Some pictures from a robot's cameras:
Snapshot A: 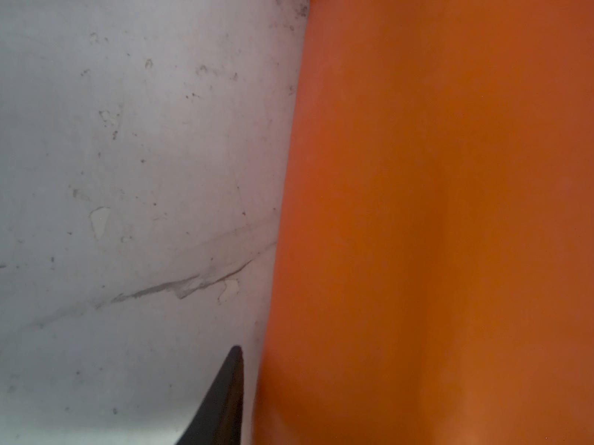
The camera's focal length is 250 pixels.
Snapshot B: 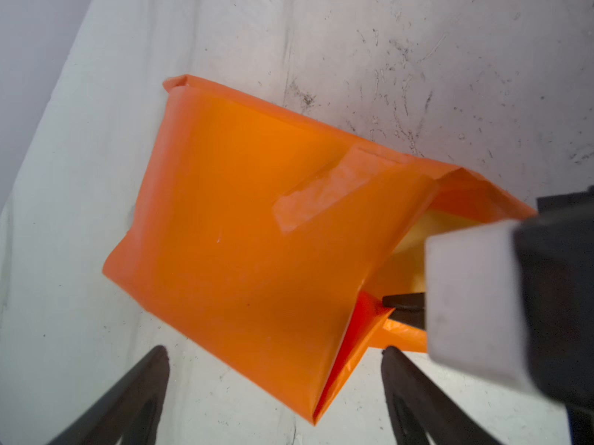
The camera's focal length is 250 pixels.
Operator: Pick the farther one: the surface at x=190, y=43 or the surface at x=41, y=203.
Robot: the surface at x=41, y=203
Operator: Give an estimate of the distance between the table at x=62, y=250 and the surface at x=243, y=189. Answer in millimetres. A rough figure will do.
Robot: about 303 mm
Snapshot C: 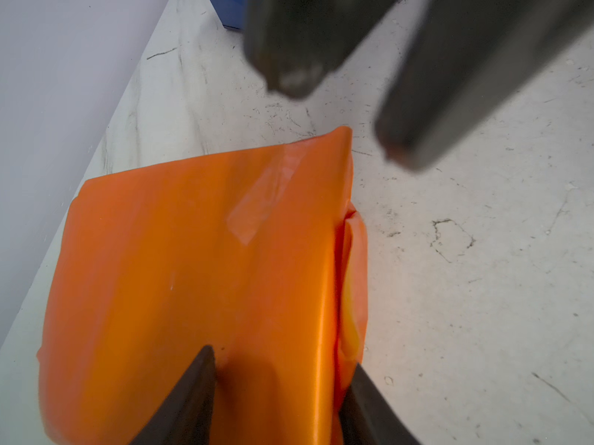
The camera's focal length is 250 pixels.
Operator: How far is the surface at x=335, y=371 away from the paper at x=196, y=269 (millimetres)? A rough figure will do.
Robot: about 71 mm
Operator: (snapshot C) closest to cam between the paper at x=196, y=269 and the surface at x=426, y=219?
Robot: the paper at x=196, y=269
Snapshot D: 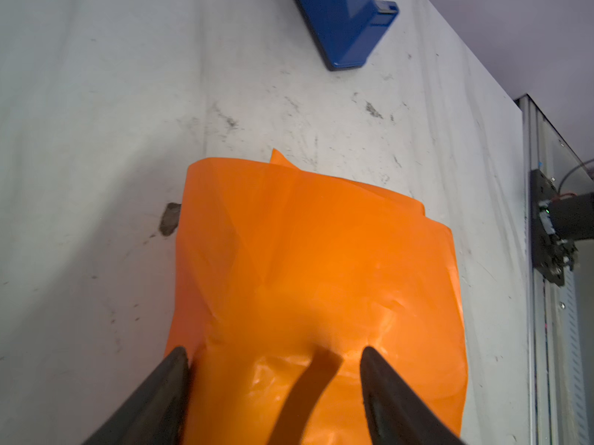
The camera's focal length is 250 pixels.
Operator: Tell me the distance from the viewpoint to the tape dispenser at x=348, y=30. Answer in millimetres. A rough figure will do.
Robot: about 261 mm
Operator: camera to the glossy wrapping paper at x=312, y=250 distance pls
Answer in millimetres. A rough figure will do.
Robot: about 113 mm
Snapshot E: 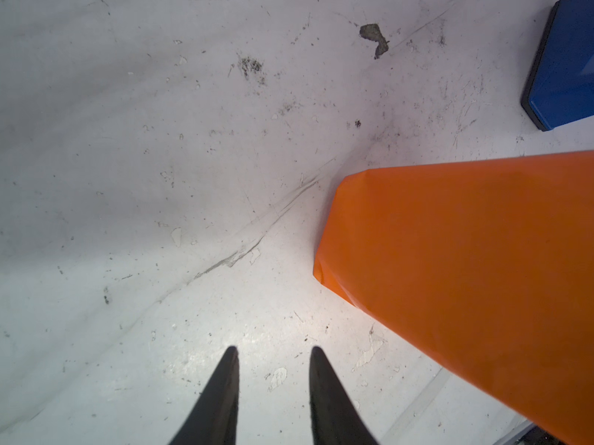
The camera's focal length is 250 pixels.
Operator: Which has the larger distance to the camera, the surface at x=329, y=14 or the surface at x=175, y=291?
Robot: the surface at x=329, y=14
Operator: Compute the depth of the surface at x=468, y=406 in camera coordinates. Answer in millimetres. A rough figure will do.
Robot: about 311 mm
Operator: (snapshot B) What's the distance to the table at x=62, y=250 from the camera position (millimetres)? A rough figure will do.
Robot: about 283 mm
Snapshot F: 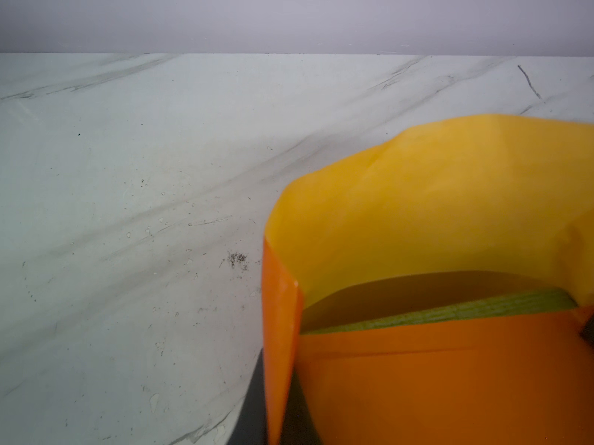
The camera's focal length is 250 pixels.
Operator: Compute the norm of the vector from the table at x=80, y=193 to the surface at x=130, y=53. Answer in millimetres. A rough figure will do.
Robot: about 232 mm
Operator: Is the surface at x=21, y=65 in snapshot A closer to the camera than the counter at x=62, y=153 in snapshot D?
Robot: yes
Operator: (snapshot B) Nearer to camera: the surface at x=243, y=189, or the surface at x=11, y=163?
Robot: the surface at x=243, y=189
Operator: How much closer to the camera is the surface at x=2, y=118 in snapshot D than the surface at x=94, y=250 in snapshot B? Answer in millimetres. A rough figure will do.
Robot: 137 mm
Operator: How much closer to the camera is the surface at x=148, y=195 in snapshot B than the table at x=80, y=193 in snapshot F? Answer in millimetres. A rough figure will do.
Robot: 104 mm
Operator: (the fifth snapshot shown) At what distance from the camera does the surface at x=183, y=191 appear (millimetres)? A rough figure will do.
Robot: about 160 mm
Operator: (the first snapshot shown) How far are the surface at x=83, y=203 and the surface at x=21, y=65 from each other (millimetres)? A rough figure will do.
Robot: about 52 mm
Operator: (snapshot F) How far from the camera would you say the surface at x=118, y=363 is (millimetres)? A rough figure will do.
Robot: about 194 mm
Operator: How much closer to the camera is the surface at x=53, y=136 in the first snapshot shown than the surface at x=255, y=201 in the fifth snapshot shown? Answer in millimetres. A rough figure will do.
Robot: 97 mm
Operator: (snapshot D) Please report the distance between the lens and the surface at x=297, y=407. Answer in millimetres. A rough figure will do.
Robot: about 91 mm
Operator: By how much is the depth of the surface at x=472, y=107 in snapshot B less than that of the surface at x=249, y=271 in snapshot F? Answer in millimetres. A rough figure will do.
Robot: 58 mm
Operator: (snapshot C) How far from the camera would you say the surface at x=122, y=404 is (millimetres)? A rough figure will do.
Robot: about 97 mm
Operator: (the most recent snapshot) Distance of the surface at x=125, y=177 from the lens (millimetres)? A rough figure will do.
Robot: about 266 mm
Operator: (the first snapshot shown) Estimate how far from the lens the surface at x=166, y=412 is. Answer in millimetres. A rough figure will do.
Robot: about 96 mm
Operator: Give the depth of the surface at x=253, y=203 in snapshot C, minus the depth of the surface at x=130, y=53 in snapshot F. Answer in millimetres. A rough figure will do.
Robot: -239 mm
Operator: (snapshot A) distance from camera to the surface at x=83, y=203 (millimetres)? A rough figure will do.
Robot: about 88 mm
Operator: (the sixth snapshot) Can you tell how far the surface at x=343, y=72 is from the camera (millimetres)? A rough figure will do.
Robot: about 373 mm
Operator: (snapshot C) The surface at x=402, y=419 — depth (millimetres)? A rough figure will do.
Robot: about 133 mm
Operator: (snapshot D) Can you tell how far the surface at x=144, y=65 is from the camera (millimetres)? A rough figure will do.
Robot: about 183 mm
